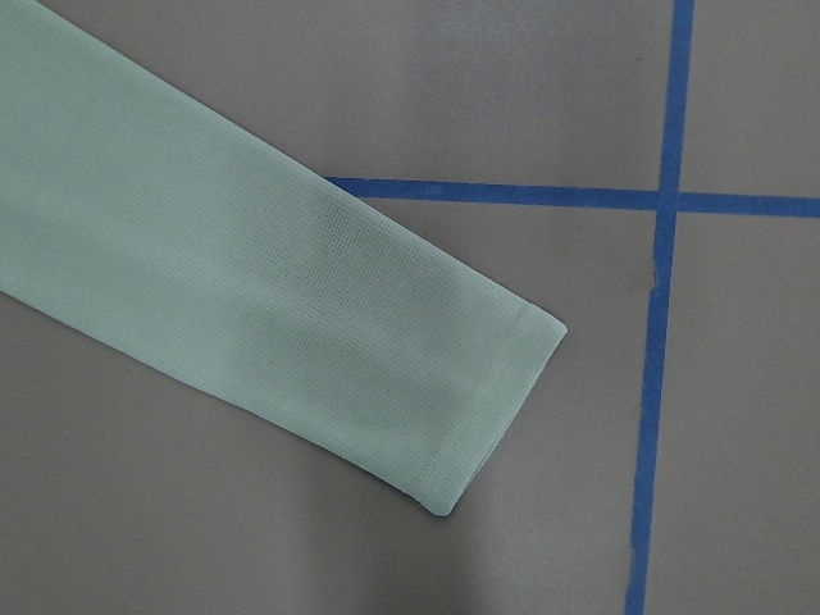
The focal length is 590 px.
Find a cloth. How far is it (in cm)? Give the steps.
Location: (160, 231)
Opposite edges: (159, 369), (288, 158)
Span in the image = √((288 - 159)² + (369 - 158)²) = 247 px
Actual span ≈ 14.0 cm
Depth = focal length × actual span / span in the image = 590 × 14.0 / 247 = 33.4 cm
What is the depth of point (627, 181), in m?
0.306
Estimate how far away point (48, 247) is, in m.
0.342
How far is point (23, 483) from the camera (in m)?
0.350
